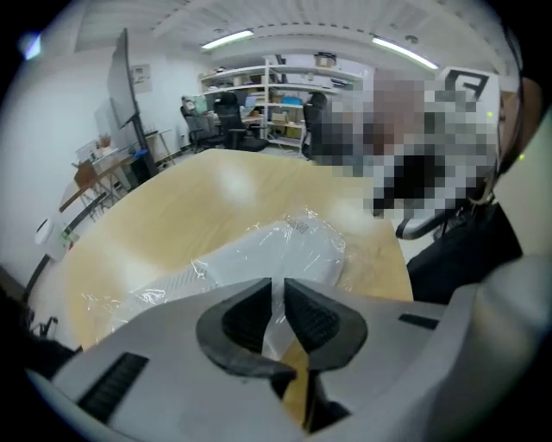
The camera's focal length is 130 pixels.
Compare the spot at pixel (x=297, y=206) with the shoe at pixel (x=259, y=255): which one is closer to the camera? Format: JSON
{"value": "shoe at pixel (x=259, y=255)"}
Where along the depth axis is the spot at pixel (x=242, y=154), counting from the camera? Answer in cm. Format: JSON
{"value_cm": 42.1}
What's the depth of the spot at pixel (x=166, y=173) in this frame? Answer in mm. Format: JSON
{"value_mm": 305}
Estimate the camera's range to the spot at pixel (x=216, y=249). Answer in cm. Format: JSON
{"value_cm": 15.0}
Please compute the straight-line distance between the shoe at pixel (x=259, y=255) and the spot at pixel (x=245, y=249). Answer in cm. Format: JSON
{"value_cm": 1.8}
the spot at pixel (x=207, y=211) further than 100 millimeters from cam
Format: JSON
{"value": true}
